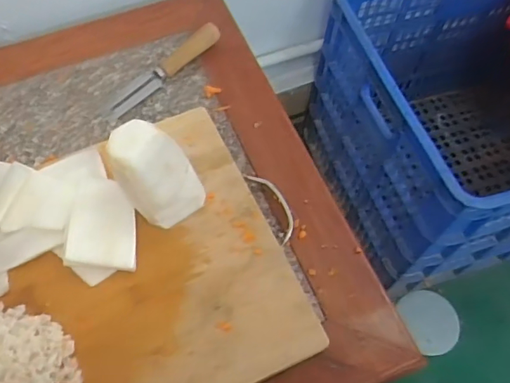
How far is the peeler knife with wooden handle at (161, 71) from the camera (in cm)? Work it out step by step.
Edges: (104, 117), (218, 28)
True span ≈ 15.9 cm
Apparent span = √((218 − 104)² + (117 − 28)²) = 145 px
Focal length ≈ 500 px
Distance from the camera = focal length × true span / apparent span = 500 × 15.9 / 145 = 54.8 cm
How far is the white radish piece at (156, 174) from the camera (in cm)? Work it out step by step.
Edges: (121, 125), (184, 219)
True span ≈ 9.6 cm
Apparent span = √((184 − 121)² + (219 − 125)²) = 113 px
Distance from the camera = focal length × true span / apparent span = 500 × 9.6 / 113 = 42.5 cm
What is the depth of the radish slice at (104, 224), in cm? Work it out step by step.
Edges: (100, 179), (100, 266)
True span ≈ 7.7 cm
Apparent span = 266 − 179 = 87 px
Distance from the camera = focal length × true span / apparent span = 500 × 7.7 / 87 = 44.3 cm
